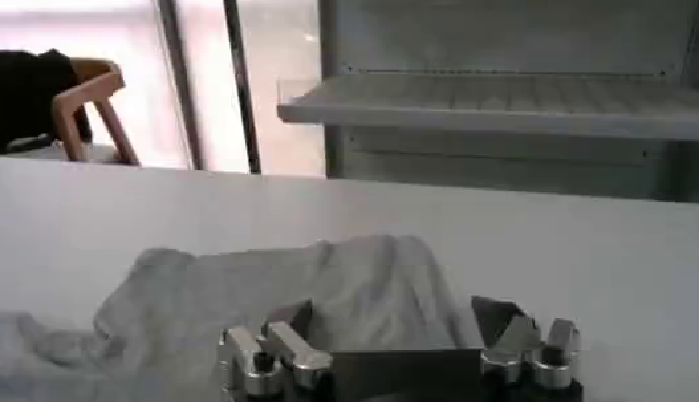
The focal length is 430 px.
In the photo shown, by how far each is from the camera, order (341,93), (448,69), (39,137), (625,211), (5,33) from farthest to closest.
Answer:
(5,33), (39,137), (448,69), (341,93), (625,211)

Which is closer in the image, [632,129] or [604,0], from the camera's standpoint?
[632,129]

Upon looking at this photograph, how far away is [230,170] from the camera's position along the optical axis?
6.034 ft

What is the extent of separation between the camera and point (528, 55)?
1097 millimetres

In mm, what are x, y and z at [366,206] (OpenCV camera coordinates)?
(14, 4, 325)

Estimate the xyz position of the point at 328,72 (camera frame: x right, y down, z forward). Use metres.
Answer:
(-0.058, -0.366, 1.260)

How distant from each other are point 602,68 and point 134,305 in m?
1.181

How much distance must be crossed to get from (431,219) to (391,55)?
0.989 metres

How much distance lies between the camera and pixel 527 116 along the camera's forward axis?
806 millimetres

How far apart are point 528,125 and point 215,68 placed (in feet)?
4.113

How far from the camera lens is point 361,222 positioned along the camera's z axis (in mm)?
305

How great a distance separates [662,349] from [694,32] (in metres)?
1.136

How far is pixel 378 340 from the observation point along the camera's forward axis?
19.9 cm

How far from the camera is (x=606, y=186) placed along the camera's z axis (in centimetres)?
113.5

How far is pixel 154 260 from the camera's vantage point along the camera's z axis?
0.268 meters

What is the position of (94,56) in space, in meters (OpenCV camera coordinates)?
(-1.021, -0.579, 1.830)

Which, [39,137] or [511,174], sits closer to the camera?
[511,174]

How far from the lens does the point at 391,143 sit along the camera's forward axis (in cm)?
127.0

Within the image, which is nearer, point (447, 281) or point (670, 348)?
point (670, 348)

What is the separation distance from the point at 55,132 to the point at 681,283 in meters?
1.946

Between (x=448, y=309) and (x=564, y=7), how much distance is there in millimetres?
1082

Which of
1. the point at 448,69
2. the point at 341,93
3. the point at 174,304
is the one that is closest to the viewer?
the point at 174,304

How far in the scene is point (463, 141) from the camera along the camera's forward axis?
1204 millimetres
